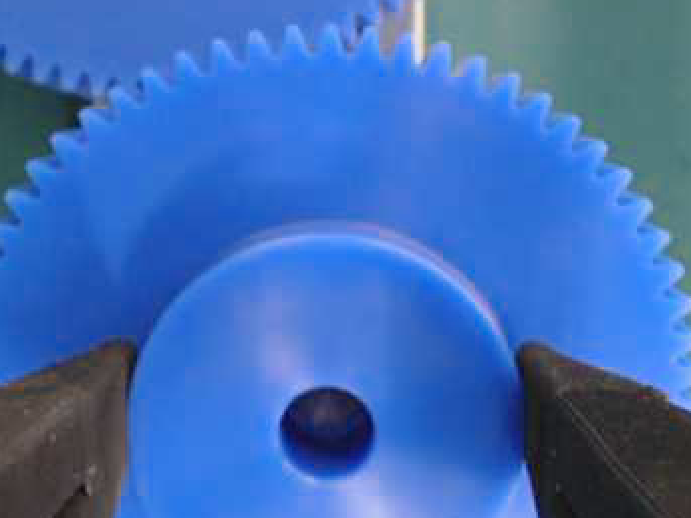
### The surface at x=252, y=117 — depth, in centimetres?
16.0 centimetres

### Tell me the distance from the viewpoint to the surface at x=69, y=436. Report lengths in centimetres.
12.9 centimetres

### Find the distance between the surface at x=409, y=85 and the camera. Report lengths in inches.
6.2 inches

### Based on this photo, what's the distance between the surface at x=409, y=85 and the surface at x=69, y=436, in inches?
2.4 inches

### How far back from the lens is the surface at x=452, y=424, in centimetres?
15.5 centimetres

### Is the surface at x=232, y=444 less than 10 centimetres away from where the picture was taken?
no

